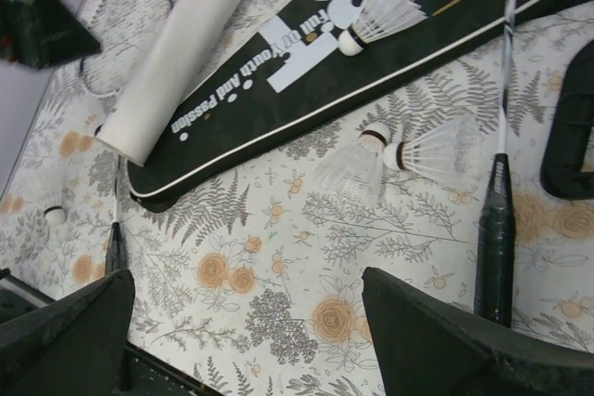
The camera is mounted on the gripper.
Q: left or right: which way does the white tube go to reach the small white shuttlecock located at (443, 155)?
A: Right.
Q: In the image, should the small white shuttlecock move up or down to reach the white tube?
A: Up.
